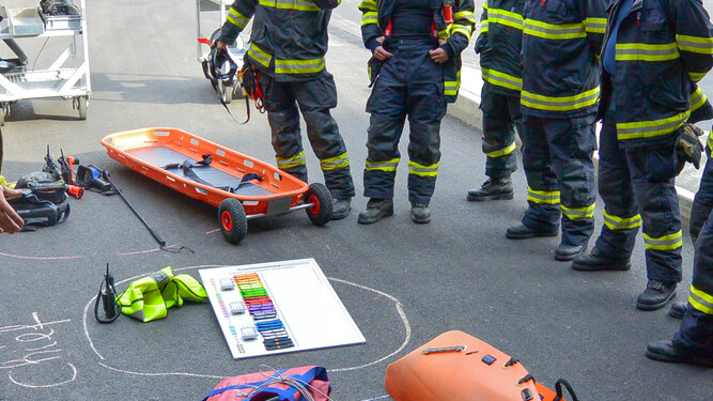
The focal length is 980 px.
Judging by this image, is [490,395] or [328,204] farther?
[328,204]

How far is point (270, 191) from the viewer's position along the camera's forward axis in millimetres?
7748

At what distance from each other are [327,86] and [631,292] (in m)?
2.88

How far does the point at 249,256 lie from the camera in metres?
6.90

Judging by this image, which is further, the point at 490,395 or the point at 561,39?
the point at 561,39

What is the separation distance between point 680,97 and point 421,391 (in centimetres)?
250

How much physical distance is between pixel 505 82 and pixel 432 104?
569 millimetres

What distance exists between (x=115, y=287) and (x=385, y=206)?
226cm

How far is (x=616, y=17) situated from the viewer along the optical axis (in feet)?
19.2

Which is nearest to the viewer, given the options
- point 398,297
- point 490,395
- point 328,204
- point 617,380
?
point 490,395

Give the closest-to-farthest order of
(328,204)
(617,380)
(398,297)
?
1. (617,380)
2. (398,297)
3. (328,204)

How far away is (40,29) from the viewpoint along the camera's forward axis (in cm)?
1049

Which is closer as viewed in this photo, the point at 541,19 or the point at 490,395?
the point at 490,395

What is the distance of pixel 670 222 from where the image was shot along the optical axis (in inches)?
231

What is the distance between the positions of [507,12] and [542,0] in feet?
2.31

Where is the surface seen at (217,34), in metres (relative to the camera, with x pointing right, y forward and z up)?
(-1.64, 11.75, 1.96)

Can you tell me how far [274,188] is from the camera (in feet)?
25.6

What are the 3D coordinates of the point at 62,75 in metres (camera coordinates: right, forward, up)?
(-3.15, 10.76, 1.34)

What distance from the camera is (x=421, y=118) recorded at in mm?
7411

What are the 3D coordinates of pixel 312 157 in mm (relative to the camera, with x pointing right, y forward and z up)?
(-414, 9369, 406)

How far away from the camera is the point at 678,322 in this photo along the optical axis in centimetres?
573

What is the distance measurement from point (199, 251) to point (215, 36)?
524cm

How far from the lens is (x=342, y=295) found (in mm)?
6204
